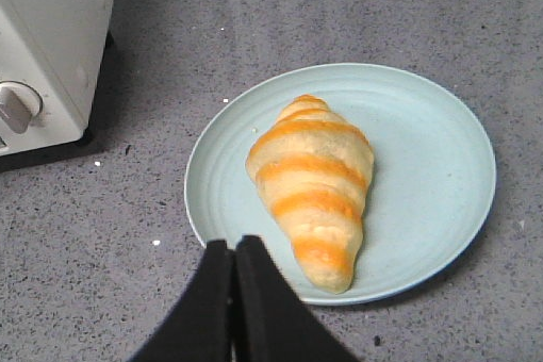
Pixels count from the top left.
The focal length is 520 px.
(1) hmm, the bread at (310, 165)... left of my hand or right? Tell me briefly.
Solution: With respect to the fingers, the bread at (310, 165) is located on the right.
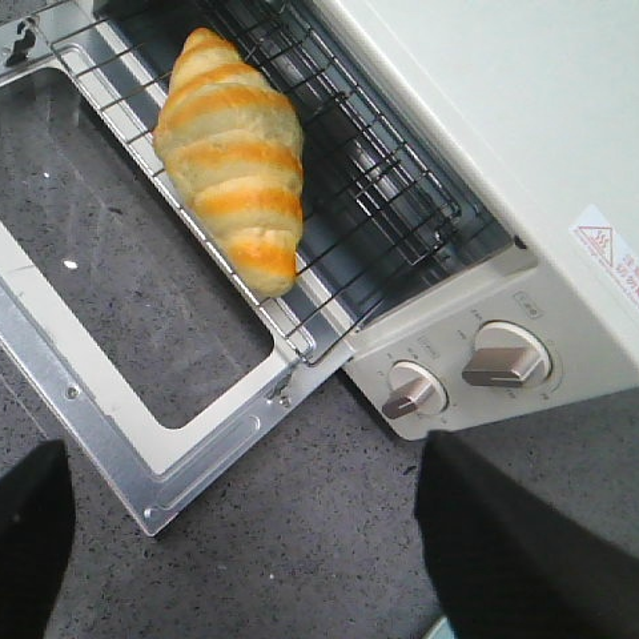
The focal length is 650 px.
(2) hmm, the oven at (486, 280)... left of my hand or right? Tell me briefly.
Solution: With respect to the fingers, the oven at (486, 280) is located on the right.
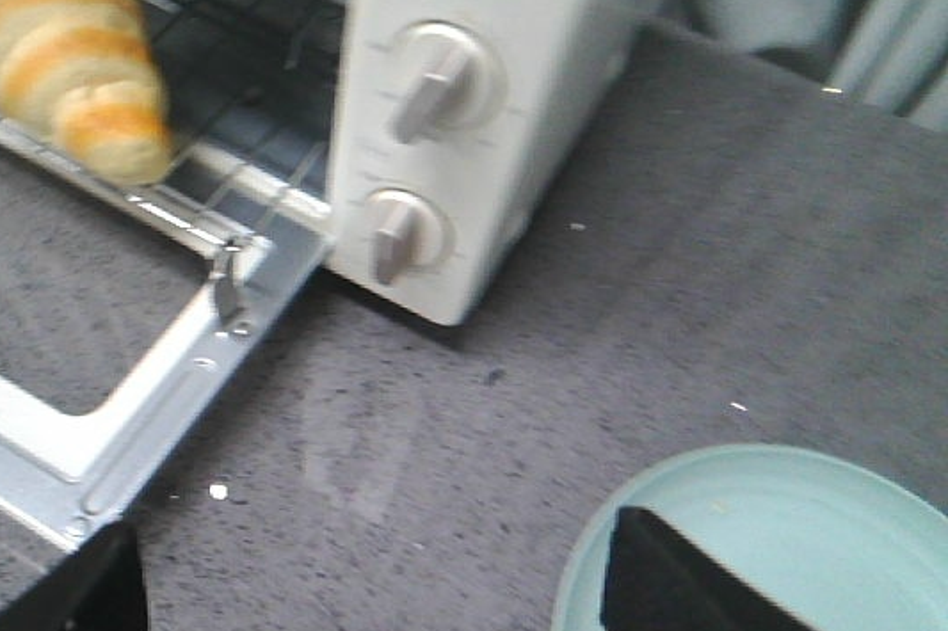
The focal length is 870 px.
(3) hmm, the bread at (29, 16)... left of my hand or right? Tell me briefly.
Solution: With respect to the fingers, the bread at (29, 16) is located on the left.
